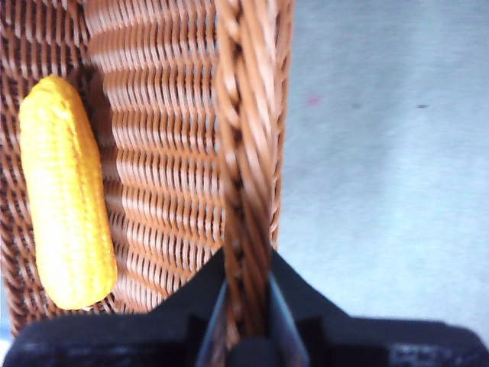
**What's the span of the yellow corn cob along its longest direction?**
13.4 centimeters.

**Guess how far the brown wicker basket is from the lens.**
17.8 centimeters.

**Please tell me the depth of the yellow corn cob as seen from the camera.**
19.4 centimeters.

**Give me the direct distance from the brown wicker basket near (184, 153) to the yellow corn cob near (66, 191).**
7.4 centimeters.

